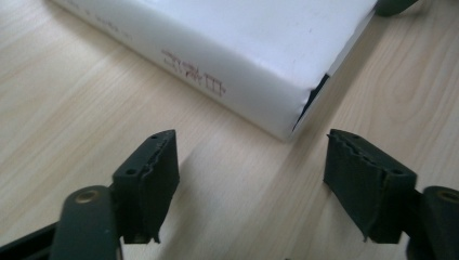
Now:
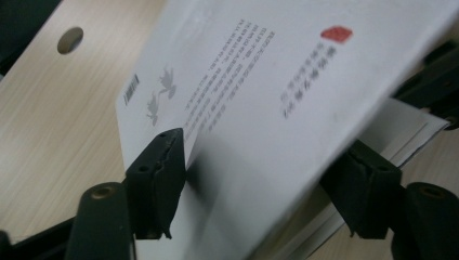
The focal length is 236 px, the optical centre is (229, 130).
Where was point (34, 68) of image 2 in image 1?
out of view
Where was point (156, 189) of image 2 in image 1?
on the gripper
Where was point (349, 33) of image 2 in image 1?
moved
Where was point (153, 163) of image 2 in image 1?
on the gripper
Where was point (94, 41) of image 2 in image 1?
out of view
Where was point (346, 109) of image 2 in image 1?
moved
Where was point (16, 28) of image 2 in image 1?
out of view
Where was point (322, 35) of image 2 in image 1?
moved
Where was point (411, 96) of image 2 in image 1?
moved
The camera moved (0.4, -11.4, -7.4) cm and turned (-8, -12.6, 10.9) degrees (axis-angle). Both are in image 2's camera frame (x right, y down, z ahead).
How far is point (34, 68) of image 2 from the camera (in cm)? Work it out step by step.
Match in image 1: out of view, so can't triangulate
Depth by eye ≈ 35.3 cm
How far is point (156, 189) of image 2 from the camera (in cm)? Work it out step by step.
Match in image 1: it moves with the camera, so can't triangulate
Depth by eye ≈ 7.2 cm
